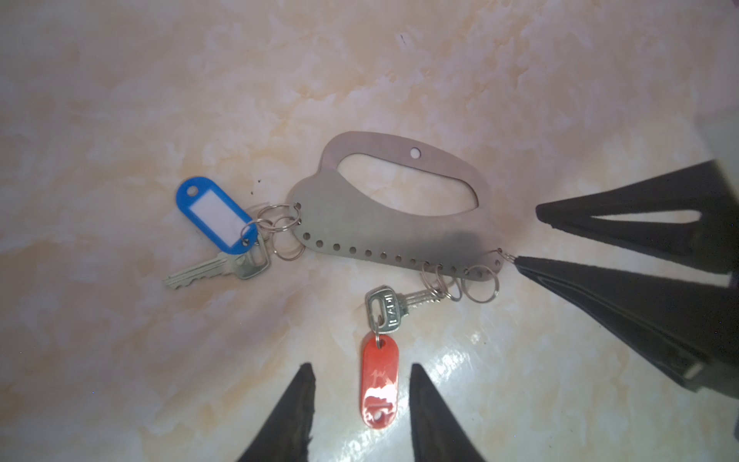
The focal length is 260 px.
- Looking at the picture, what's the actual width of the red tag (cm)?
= 2.3
